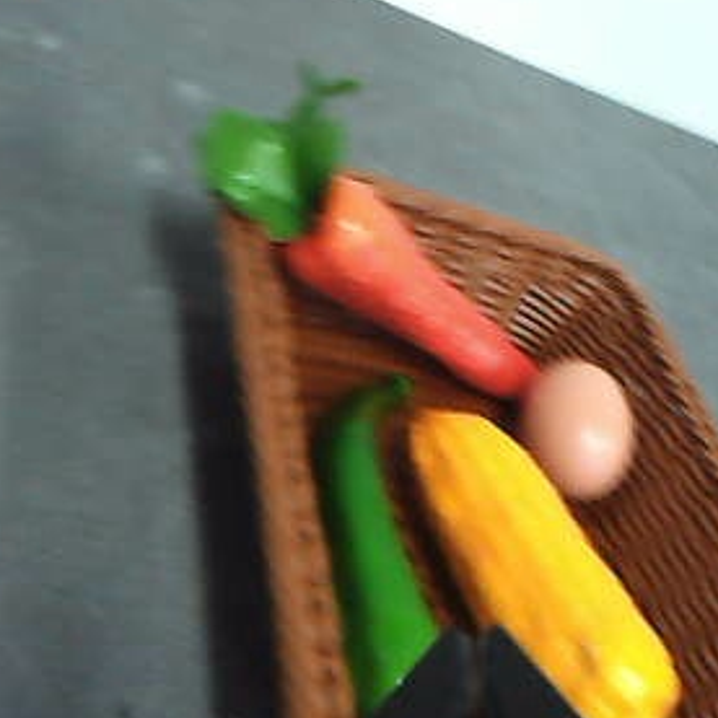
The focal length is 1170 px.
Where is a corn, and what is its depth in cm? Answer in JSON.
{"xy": [548, 584], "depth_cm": 35.8}
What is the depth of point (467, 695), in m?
0.107
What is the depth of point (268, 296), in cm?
37.4
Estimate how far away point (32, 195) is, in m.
0.457
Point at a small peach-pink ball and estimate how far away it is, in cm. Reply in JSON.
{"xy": [576, 428], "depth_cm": 44.3}
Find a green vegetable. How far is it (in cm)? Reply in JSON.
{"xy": [369, 561], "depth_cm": 34.5}
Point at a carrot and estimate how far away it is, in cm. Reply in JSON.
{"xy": [405, 283], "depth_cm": 43.1}
